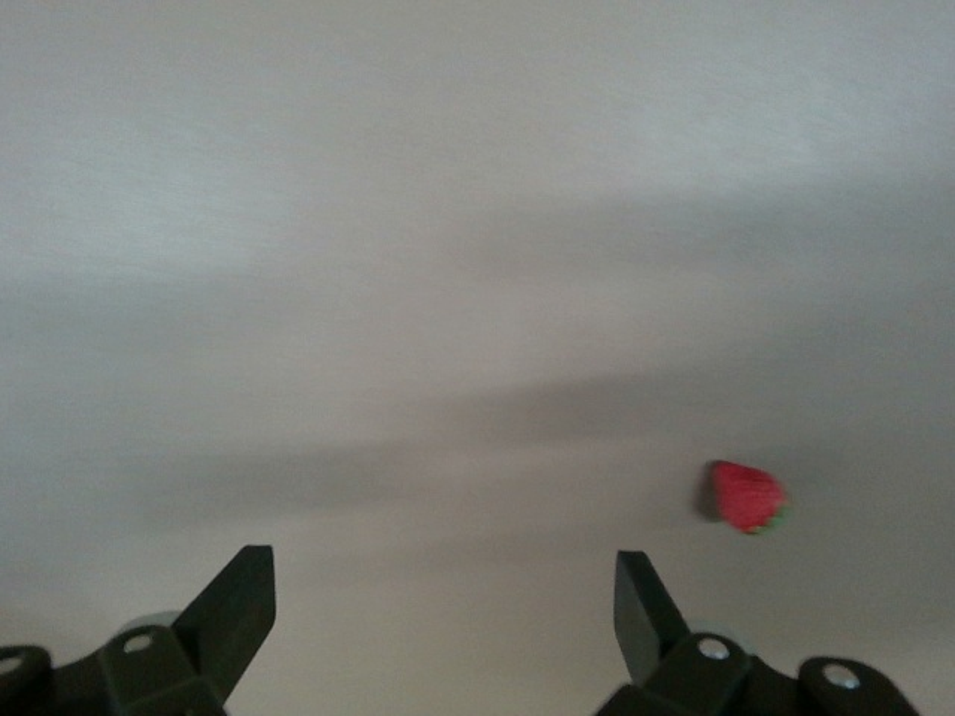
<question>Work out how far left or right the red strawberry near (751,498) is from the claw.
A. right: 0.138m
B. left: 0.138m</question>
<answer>A.</answer>
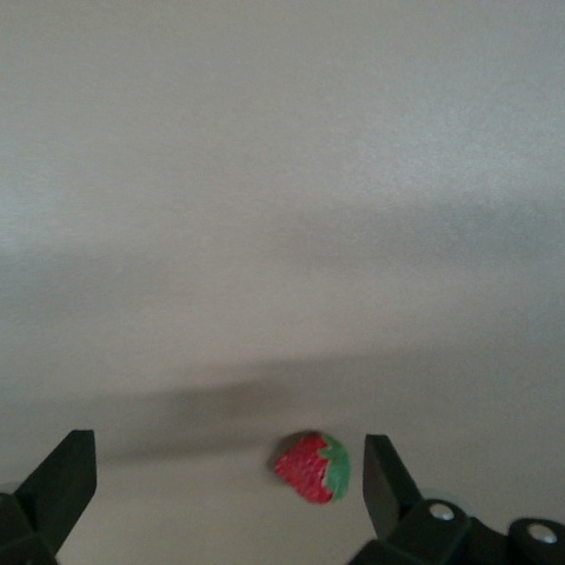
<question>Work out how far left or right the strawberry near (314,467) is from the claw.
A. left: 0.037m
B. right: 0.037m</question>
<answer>B.</answer>
